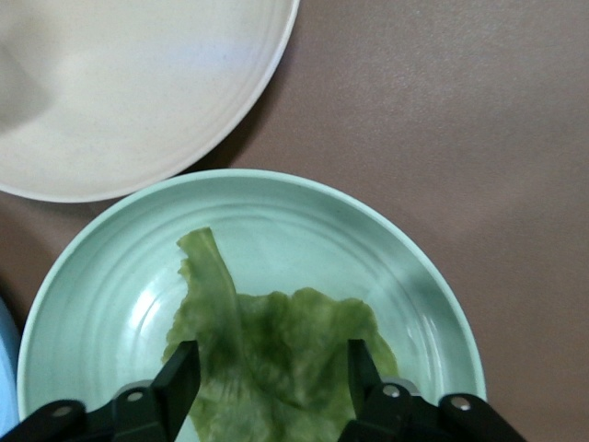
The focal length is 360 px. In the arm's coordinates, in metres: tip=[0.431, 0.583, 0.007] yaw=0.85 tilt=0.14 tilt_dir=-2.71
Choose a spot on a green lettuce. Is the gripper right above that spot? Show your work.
Green lettuce: at (276, 342)
Where the gripper would land: (273, 352)
Gap right in the picture ≈ 0.001 m
Gap up in the picture ≈ 0.005 m
Picture right, in the arm's axes = (cos(yaw), sin(yaw)) = (cos(0.85), sin(0.85)) = (0.660, 0.751)
Picture up, in the arm's axes = (-sin(yaw), cos(yaw)) = (-0.751, 0.660)
Move = gap right · picture right + gap up · picture up = 0.001 · (0.660, 0.751) + 0.005 · (-0.751, 0.660) = (-0.003, 0.004) m
Target = tip + move = (0.431, 0.583) + (-0.003, 0.004) = (0.428, 0.587) m
Distance to move = √((-0.003)² + 0.004²) = 0.005 m
Lined up (within 0.02 m)? 0.005 < 0.02, so yes
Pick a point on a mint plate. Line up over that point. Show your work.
Mint plate: at (322, 221)
Where the gripper would land: (273, 352)
Gap right in the picture ≈ 0.023 m
Gap up in the picture ≈ 0.060 m
Picture right, in the arm's axes = (cos(yaw), sin(yaw)) = (cos(0.85), sin(0.85)) = (0.660, 0.751)
Picture up, in the arm's axes = (-sin(yaw), cos(yaw)) = (-0.751, 0.660)
Move = gap right · picture right + gap up · picture up = 0.023 · (0.660, 0.751) + 0.060 · (-0.751, 0.660) = (-0.030, 0.057) m
Target = tip + move = (0.431, 0.583) + (-0.030, 0.057) = (0.401, 0.640) m
Distance to move = √((-0.030)² + 0.057²) = 0.064 m
Lined up before the move (within 0.02 m)? 0.064 ≥ 0.02, so no
